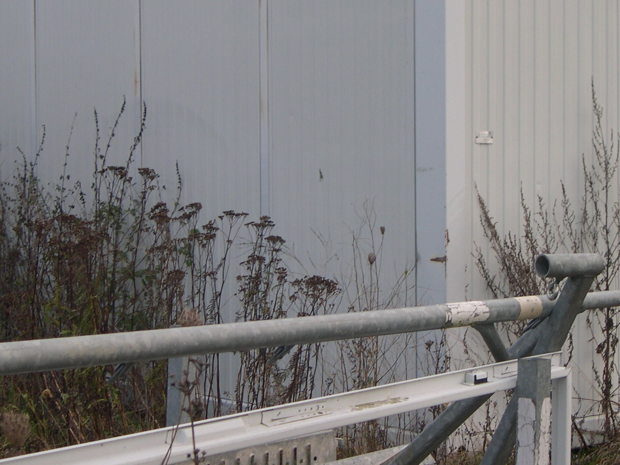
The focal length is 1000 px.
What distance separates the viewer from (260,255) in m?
5.50

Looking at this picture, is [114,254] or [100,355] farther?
[114,254]

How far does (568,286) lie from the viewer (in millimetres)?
2417

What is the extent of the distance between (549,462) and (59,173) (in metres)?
5.17

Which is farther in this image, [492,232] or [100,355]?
[492,232]

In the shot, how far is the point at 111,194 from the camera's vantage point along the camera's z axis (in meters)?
6.19

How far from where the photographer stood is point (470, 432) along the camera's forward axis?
391 centimetres

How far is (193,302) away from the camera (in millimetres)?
5817

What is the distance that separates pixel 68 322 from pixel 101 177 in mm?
1569

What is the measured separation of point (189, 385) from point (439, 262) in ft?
9.21

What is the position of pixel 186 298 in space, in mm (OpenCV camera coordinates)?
(-734, 389, 5950)

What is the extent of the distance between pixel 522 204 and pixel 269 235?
1.38 meters

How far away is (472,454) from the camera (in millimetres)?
4725

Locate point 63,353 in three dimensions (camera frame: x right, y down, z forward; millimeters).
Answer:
(-411, 201, 1681)

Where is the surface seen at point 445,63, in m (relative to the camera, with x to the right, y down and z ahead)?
(0.67, -0.83, 4.84)

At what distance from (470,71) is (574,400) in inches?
72.1

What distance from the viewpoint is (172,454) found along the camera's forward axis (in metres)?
1.91

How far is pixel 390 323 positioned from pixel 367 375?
2.42 metres

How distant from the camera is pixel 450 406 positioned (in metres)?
2.48

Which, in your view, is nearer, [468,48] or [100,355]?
[100,355]

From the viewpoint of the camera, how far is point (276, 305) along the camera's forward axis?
18.1 ft

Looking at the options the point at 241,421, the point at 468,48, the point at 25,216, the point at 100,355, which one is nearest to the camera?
the point at 100,355

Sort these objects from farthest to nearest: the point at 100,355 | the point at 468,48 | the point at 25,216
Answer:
the point at 25,216 > the point at 468,48 > the point at 100,355
